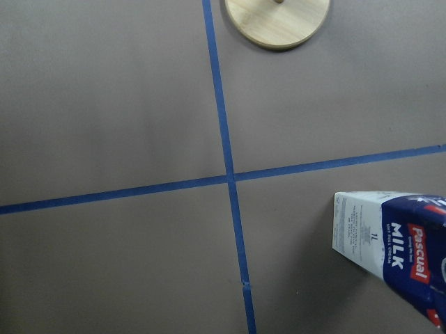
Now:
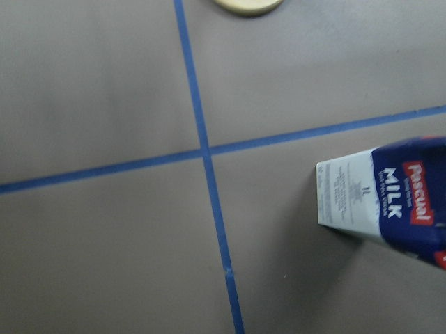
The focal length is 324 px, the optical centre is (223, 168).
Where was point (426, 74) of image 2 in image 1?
out of view
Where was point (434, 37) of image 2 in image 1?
out of view
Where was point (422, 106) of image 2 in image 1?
out of view
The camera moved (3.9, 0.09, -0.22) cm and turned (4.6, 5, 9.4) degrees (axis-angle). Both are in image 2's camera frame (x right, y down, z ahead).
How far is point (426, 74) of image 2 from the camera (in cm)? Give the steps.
Same point in image 1: out of view, so can't triangulate
Estimated depth ~ 42.7 cm
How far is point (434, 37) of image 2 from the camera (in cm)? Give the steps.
Same point in image 1: out of view, so can't triangulate
Estimated depth ~ 43.3 cm
